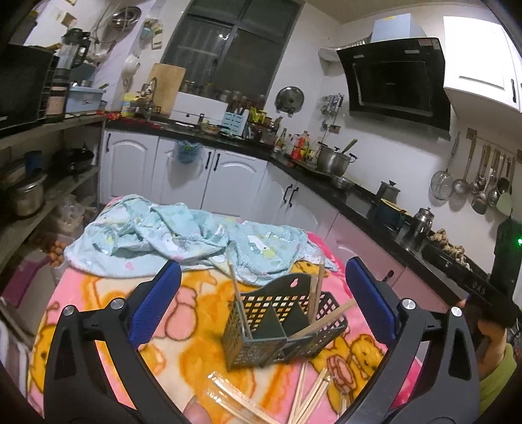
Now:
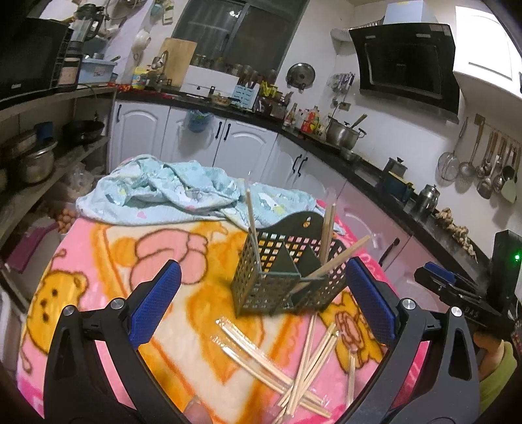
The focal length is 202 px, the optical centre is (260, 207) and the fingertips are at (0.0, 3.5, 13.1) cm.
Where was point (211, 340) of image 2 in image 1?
[204, 394]
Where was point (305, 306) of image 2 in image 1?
[296, 356]
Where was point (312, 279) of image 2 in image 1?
[300, 338]
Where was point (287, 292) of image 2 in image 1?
[277, 348]
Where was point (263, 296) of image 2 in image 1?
[254, 351]
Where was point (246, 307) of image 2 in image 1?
[237, 362]
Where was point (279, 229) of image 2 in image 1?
[266, 291]
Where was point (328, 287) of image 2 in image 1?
[318, 339]
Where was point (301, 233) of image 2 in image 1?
[289, 291]
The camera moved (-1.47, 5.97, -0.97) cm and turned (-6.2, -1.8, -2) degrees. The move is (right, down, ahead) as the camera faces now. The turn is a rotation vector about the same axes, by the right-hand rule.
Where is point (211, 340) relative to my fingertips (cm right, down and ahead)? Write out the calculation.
Match in image 1: (204, 394)
Lens distortion: too large to triangulate
Depth ≈ 22.2 cm
Right of the camera ≈ -6.7 cm
Down from the camera ≈ 18.0 cm
From the fingertips = (right, down, depth) - fingertips = (-6.7, 18.0, 22.2) - (0.0, 3.5, 13.1) = (-6.7, 14.5, 9.1) cm
Between the fingers? no
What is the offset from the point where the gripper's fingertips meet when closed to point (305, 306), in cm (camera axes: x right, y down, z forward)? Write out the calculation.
Match in image 1: (296, 356)
Lens distortion: too large to triangulate
Depth ≈ 30.4 cm
Right of the camera ≈ 7.6 cm
Down from the camera ≈ 16.6 cm
From the fingertips = (right, down, depth) - fingertips = (7.6, 16.6, 30.4) - (0.0, 3.5, 13.1) = (7.6, 13.1, 17.3) cm
Between the fingers? no
